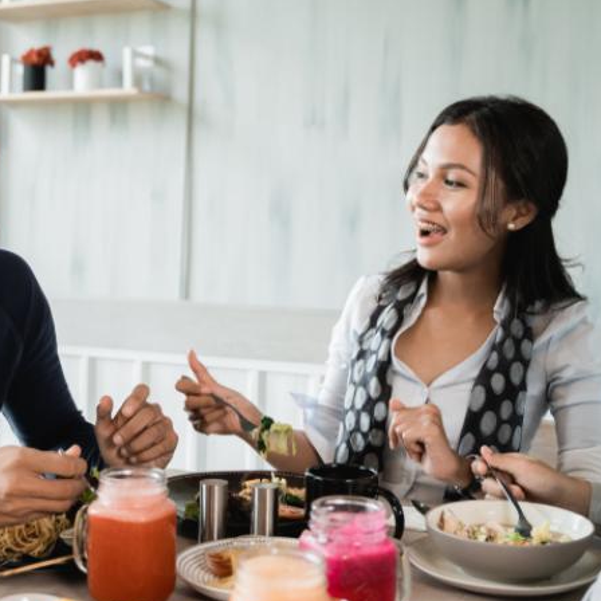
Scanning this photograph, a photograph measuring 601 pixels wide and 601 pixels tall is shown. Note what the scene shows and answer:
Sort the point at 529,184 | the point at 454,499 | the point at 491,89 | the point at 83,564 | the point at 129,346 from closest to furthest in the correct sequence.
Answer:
the point at 83,564 < the point at 454,499 < the point at 529,184 < the point at 129,346 < the point at 491,89

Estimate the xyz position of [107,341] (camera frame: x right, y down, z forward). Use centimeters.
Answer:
(-62, 13, 312)

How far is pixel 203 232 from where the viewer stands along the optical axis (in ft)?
15.6

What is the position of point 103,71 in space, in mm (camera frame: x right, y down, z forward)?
(-964, -1122, 4724)

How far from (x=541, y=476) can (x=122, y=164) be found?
3.67 m

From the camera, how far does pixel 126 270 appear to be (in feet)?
16.0

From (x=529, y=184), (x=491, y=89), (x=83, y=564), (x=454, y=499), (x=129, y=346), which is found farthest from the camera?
(x=491, y=89)

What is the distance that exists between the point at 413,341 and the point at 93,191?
310 centimetres

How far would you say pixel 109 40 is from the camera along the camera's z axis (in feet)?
15.6

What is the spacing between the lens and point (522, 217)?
6.91 ft

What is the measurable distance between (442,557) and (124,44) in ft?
12.7

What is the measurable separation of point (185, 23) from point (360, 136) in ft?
3.36

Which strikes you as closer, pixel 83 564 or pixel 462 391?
pixel 83 564

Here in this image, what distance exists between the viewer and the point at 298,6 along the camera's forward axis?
4.54 metres

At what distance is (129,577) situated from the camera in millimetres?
1123

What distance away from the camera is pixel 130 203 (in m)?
4.84

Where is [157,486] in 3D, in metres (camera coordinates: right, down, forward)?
(-0.17, 0.22, 1.16)

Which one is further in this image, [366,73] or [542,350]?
[366,73]

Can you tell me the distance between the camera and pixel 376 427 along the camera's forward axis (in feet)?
6.63

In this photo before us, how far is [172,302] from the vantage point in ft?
9.86

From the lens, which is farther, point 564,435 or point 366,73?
point 366,73

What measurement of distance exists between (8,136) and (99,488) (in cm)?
417

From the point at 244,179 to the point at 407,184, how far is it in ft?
8.31
